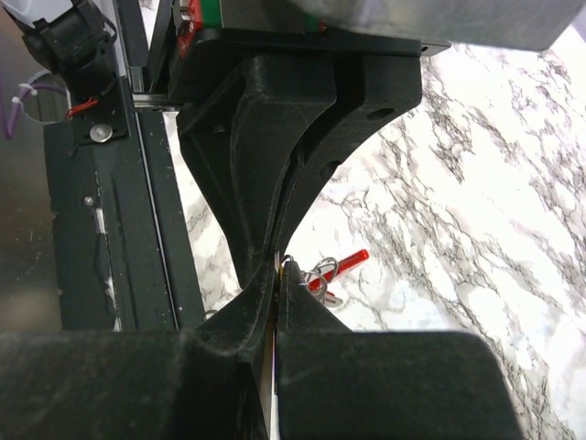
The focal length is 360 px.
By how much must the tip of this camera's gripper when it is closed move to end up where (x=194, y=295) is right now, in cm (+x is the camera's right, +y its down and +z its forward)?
(-11.7, 7.0, 28.7)

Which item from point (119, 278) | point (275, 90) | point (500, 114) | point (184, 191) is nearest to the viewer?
point (275, 90)

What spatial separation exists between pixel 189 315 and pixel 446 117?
1.503 ft

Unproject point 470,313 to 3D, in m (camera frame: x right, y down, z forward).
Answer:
(0.215, 0.112, 0.440)

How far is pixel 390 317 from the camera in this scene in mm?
434

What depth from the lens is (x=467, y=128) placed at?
1.748 feet

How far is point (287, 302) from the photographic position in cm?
9.9

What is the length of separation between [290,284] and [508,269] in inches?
17.55

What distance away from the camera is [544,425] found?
40.0 centimetres

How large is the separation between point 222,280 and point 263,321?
0.367m

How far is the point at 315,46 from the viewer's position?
8.1cm

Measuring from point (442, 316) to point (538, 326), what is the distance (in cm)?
12.0

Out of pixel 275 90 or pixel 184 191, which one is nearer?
pixel 275 90

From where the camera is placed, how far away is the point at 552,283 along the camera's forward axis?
457mm

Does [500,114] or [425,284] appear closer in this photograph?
[425,284]

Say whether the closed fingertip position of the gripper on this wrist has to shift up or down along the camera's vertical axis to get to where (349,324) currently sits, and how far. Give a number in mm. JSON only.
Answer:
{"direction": "down", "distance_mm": 102}

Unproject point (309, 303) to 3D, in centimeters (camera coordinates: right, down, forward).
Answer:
(0.4, 2.2, 9.8)

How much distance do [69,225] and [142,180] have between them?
0.107 metres

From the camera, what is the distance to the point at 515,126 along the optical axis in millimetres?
538

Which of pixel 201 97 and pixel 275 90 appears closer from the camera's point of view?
pixel 275 90

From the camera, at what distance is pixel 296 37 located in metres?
0.079

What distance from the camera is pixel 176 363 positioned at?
35 millimetres

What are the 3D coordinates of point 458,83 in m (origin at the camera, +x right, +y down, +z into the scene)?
(0.256, -0.217, 0.561)

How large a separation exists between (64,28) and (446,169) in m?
0.509

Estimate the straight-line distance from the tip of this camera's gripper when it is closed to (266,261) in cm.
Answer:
0.8

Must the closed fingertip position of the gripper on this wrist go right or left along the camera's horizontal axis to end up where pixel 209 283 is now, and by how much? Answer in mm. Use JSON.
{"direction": "left", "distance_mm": 99}

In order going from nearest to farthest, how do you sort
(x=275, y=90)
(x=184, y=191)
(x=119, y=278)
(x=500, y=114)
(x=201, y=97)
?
(x=275, y=90)
(x=201, y=97)
(x=119, y=278)
(x=184, y=191)
(x=500, y=114)
